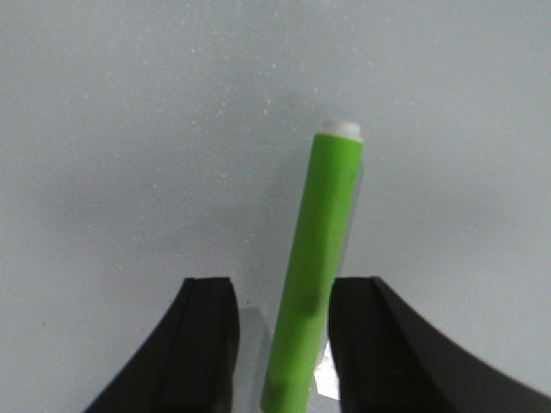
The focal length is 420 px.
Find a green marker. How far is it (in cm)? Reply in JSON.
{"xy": [336, 157], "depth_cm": 12.5}
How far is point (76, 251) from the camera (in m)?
0.148
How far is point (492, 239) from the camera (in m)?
0.141
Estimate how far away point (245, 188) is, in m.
0.144
